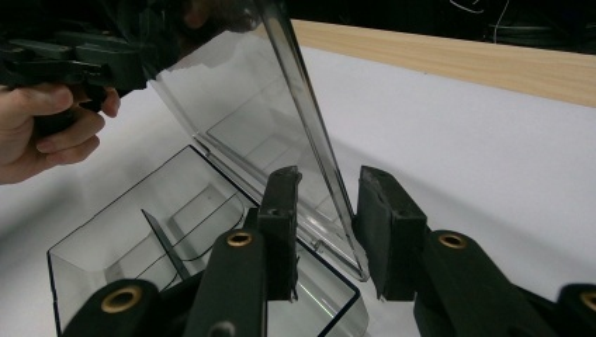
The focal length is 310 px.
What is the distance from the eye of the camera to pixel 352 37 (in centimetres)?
43.4

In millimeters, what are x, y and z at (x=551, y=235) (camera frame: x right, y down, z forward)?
(134, 35, 160)

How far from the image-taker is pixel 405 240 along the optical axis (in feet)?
0.24

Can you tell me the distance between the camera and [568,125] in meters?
0.20

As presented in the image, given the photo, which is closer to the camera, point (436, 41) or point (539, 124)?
point (539, 124)

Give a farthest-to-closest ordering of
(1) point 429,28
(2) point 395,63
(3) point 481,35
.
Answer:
(3) point 481,35 → (1) point 429,28 → (2) point 395,63

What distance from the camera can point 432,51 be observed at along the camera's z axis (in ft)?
1.15

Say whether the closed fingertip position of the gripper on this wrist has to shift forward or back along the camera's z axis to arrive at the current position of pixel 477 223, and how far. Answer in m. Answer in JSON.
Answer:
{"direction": "forward", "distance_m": 0.064}

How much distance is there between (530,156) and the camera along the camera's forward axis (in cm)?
19.5

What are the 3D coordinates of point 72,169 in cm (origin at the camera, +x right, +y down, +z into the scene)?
(-28.9, 0.1, 38.9)

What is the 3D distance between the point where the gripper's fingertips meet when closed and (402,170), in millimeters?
126

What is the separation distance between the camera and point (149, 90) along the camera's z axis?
48.5cm

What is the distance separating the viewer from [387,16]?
131.2cm

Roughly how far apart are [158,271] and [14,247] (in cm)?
20.7

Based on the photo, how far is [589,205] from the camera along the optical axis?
0.539 feet

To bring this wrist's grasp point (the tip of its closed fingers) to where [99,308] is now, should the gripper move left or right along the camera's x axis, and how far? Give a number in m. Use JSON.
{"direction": "left", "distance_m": 0.044}

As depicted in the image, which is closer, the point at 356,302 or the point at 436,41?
the point at 356,302

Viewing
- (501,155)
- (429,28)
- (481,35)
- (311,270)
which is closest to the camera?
(311,270)

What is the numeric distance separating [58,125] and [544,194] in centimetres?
35.3

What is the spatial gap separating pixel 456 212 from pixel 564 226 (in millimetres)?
51

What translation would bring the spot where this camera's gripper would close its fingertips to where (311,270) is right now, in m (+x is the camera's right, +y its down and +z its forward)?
(-0.001, 0.054, 0.070)

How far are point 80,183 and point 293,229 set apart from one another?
38.0 centimetres

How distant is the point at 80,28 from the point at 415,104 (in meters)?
0.27

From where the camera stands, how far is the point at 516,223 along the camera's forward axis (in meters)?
0.17

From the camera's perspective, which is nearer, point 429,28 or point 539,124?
point 539,124

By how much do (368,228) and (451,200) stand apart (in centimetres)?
12.9

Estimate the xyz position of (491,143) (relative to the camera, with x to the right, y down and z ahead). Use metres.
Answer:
(0.135, -0.017, 0.211)
